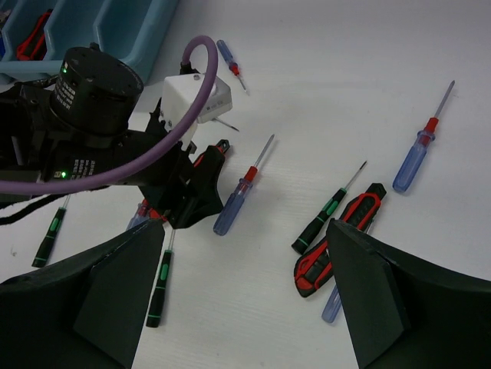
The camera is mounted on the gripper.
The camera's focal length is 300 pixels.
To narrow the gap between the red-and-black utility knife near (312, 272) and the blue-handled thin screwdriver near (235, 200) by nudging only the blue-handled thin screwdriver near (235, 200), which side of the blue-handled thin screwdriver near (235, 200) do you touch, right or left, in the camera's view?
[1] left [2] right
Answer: 1
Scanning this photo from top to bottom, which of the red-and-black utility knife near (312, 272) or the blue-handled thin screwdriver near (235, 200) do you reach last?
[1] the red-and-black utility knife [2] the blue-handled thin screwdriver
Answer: 1
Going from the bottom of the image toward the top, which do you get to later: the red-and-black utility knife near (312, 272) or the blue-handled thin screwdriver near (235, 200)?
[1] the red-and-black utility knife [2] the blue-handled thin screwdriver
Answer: 2
